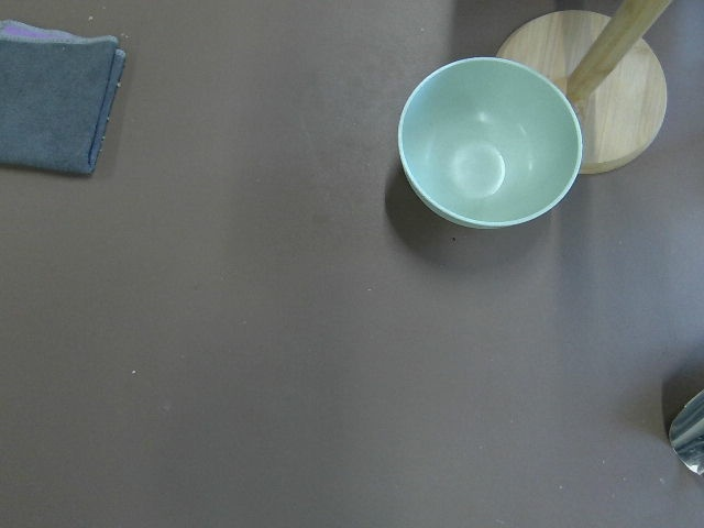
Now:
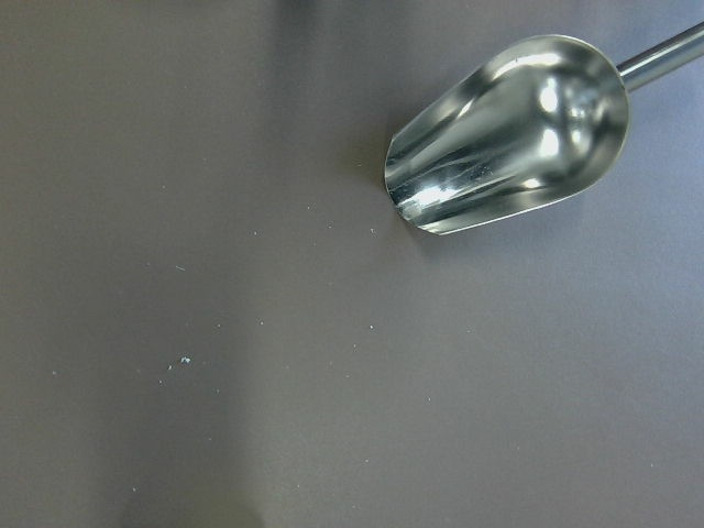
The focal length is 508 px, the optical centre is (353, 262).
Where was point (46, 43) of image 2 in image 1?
[382, 331]
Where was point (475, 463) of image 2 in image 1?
out of view
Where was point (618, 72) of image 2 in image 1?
out of view
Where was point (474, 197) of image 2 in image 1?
out of view
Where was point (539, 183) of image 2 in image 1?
out of view
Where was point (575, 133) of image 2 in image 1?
out of view
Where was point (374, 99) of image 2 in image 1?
[647, 362]
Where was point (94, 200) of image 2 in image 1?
[426, 462]
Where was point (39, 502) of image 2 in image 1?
out of view
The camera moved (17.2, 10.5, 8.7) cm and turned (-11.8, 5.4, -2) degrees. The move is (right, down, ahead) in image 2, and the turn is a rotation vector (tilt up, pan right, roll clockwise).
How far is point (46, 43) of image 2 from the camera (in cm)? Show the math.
Match in image 1: (382, 331)
Lens distortion: small
Corrected for the turn = (382, 331) rotated by (11.8, -5.4, 2) degrees = (333, 226)
Shift in x = 333 - 46 = 287 px
Pixels from centre = 333 - 353 = -20 px
Depth = (focal length · move right - pixels from centre · move ahead) / shift = (508 · 17.2 - (-20) · 8.7) / 287 = (8737.6 - (-174)) / 287 = 8911.6 / 287 = 31.1 cm
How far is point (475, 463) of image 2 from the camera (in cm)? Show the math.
Match in image 1: out of view, so can't triangulate
Depth by eye ≈ 33.3 cm
